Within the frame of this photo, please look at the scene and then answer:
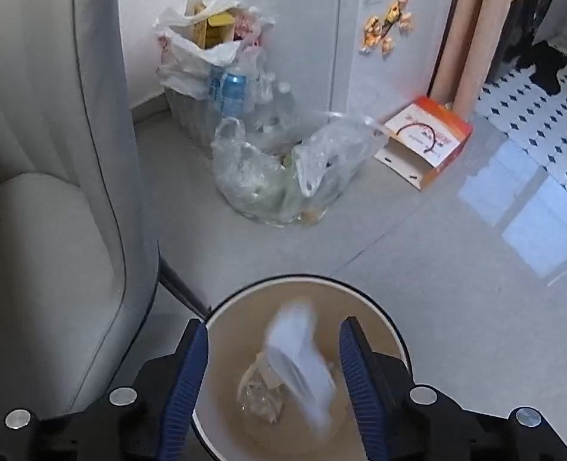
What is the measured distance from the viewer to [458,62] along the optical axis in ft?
3.150

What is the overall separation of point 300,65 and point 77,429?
3.071 ft

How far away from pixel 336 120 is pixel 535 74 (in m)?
1.475

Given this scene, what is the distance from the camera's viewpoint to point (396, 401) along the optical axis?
7.9 cm

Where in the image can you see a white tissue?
[298, 369]

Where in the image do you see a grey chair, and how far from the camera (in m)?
(33, 188), 0.469 m

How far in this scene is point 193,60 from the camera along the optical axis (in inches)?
30.84

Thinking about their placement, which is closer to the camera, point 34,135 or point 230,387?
point 34,135

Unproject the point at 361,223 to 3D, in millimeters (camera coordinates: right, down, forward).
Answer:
(205, -18, 952)

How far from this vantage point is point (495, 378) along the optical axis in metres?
0.730

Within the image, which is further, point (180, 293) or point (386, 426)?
point (180, 293)

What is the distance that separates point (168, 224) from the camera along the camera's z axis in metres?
0.938

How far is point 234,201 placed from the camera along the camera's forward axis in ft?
2.931

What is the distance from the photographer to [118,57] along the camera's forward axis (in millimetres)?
230

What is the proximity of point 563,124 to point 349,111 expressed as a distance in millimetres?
1168

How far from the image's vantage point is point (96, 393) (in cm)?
35.0

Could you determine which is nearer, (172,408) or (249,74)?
(172,408)

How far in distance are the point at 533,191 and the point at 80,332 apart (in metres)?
1.304

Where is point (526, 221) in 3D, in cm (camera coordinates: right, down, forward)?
(76.5, -3.1, 96.9)
